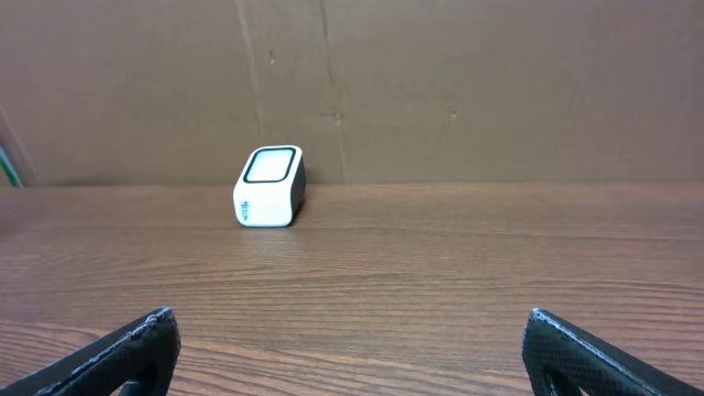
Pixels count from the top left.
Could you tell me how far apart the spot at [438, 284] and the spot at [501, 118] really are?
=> roughly 12.3in
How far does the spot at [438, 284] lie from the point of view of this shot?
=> roughly 15.3in
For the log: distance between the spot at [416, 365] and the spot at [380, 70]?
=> roughly 17.3in
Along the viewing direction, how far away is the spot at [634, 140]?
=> roughly 20.9in
